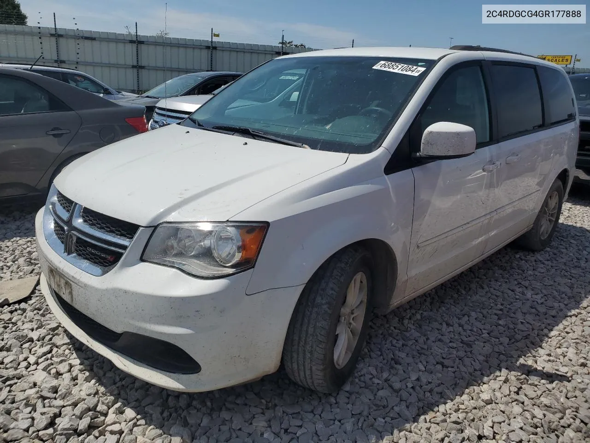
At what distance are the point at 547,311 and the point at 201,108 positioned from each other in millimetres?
3087

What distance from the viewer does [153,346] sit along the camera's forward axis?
2.17 metres

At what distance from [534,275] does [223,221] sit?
11.4 ft

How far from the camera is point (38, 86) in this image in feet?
16.5

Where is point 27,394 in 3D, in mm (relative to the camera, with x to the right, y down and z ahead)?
(-1345, 869, 2480)

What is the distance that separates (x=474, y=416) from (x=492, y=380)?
1.27 ft

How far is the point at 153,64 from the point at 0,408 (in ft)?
58.9

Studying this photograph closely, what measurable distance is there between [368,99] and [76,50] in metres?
18.0

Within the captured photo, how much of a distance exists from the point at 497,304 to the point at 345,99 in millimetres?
2053

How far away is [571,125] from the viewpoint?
489 centimetres

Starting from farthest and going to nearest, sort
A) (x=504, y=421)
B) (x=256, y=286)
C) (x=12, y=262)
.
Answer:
1. (x=12, y=262)
2. (x=504, y=421)
3. (x=256, y=286)

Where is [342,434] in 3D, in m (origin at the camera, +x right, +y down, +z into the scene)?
(0.23, 1.01, 2.34)

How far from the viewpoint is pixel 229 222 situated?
2.07 metres

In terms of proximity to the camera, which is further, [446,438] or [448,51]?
[448,51]

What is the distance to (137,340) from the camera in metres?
2.17

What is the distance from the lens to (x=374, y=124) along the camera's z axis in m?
2.81

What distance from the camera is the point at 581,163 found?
720 cm

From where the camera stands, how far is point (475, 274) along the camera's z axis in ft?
14.4

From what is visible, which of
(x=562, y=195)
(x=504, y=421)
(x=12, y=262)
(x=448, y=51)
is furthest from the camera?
(x=562, y=195)

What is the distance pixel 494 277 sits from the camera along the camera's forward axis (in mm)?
4371

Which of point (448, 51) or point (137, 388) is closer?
point (137, 388)

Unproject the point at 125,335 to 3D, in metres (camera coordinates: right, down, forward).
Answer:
(-0.75, 0.50, 2.18)

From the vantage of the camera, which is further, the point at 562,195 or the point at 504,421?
the point at 562,195
